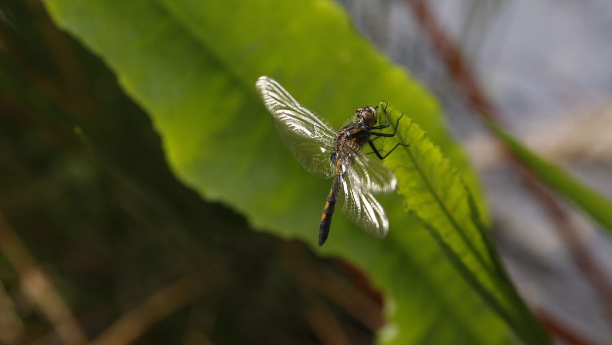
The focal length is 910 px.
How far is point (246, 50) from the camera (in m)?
0.22
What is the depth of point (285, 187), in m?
0.24
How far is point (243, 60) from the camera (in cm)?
22.2
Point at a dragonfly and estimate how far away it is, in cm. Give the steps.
Position in the image: (336, 157)
Endpoints: (265, 76), (388, 229)
Apparent size = √((388 − 265)² + (229 − 76)²) = 196 px
Actual size ≈ 4.7 cm
Distance = focal length × actual size ÷ apparent size = 910 × 4.7 ÷ 196 = 21.8 cm
